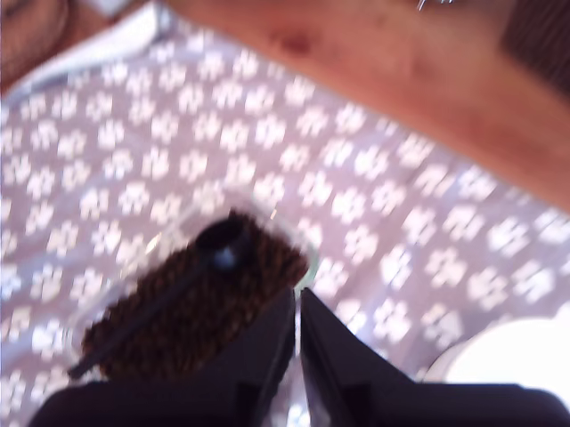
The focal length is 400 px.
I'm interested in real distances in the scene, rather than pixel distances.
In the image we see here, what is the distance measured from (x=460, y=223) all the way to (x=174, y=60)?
34.2 centimetres

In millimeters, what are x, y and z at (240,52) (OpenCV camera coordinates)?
(-56, -179, 442)

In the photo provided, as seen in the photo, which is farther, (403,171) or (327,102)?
(327,102)

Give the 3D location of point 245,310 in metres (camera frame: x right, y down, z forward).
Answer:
(-0.035, 0.072, 0.305)

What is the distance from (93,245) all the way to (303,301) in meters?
0.323

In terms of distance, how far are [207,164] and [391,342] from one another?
0.235 m

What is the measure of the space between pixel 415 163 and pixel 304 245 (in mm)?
129

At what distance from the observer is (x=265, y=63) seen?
1.424ft

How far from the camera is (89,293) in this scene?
1.193 feet

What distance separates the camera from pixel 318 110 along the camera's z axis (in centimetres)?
40.6

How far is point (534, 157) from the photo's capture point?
36.6cm

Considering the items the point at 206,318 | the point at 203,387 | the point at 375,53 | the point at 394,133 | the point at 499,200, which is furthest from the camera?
the point at 375,53

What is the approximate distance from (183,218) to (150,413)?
1.113 ft

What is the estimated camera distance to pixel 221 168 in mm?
394

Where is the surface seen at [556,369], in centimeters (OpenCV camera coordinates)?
(20.0, 11.6, 30.4)

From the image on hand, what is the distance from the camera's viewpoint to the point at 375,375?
0.079 m

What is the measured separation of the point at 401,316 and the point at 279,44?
1.022ft

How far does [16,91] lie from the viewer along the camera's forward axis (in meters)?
0.449

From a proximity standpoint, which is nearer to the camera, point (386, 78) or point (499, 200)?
point (499, 200)

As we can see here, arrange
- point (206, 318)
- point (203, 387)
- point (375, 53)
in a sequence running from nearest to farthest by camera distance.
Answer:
point (203, 387)
point (206, 318)
point (375, 53)

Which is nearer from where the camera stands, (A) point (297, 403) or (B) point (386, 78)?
(A) point (297, 403)

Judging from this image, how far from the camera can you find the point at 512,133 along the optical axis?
377 millimetres

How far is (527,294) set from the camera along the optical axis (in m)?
0.324
